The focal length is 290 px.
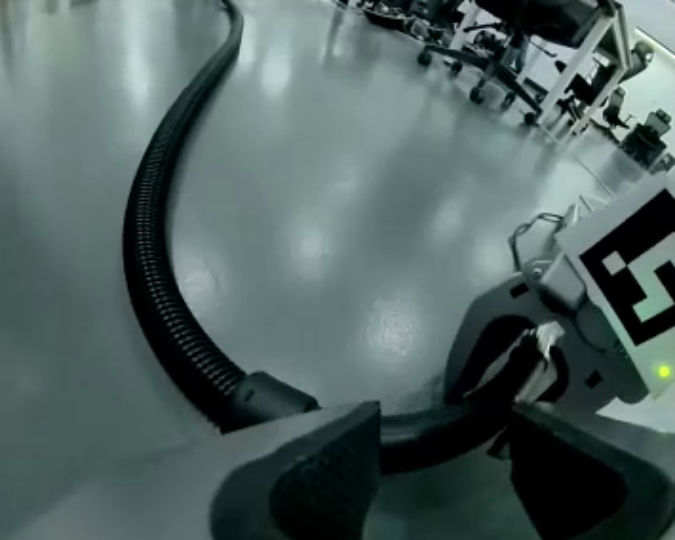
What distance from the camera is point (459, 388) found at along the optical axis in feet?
0.62

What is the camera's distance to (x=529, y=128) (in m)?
1.02

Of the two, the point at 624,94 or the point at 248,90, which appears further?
the point at 624,94

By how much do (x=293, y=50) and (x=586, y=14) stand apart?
1.20 meters

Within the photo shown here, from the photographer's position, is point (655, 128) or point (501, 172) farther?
point (655, 128)

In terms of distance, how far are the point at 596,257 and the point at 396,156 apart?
43.2 centimetres

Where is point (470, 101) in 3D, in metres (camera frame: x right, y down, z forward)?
(0.490, -0.693, 0.964)

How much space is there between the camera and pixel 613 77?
126.1cm

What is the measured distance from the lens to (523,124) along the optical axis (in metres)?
1.04

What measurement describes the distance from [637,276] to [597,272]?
1.9 cm

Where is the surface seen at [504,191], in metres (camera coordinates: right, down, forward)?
(0.335, -0.169, 0.508)

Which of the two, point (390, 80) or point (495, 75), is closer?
point (390, 80)

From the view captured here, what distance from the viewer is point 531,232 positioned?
0.43m

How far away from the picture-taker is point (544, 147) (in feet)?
2.93

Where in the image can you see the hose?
(149, 223)

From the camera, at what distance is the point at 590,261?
0.10 metres

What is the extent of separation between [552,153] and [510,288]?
44.97 inches

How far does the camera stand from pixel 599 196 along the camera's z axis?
732 millimetres
